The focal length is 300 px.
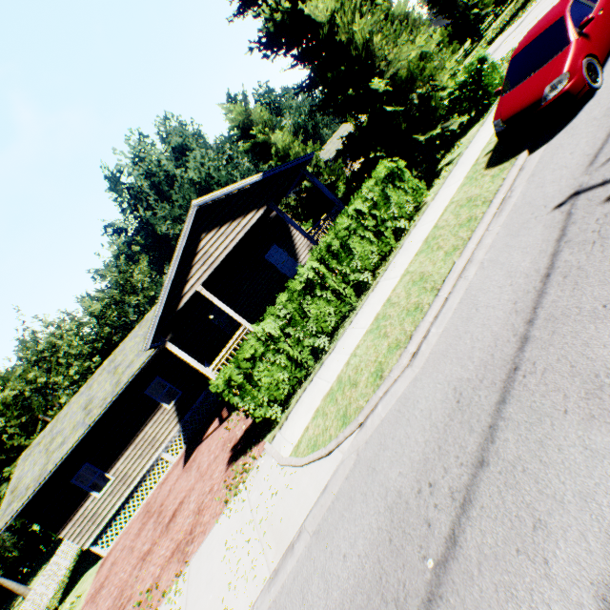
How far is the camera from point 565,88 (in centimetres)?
646

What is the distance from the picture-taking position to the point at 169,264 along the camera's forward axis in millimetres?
48562

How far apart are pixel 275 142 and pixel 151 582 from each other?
2361 cm

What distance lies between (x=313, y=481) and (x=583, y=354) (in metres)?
4.53

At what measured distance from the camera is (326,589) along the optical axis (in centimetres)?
390

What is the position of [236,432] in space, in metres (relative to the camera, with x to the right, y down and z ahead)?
(-2.49, 4.64, 11.13)

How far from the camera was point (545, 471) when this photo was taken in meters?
2.87

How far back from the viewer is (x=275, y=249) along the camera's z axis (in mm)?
19078

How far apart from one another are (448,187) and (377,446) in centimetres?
867

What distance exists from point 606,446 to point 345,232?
25.6ft

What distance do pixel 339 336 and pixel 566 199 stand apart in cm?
576

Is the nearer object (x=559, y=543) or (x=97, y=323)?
(x=559, y=543)

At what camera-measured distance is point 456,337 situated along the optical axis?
5.10 m

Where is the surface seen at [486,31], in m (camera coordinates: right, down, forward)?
(19.65, -29.55, 33.00)

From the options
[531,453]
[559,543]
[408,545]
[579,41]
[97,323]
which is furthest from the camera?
[97,323]

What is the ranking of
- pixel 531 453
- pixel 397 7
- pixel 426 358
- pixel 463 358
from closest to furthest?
pixel 531 453
pixel 463 358
pixel 426 358
pixel 397 7

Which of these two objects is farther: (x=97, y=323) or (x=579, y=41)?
(x=97, y=323)

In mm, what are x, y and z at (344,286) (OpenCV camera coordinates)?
(1252, -588, 9656)

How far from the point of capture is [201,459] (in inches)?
490

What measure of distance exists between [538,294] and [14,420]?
43.6 m

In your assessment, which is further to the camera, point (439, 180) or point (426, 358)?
point (439, 180)

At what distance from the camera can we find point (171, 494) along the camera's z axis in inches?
501

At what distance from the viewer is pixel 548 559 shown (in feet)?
8.09
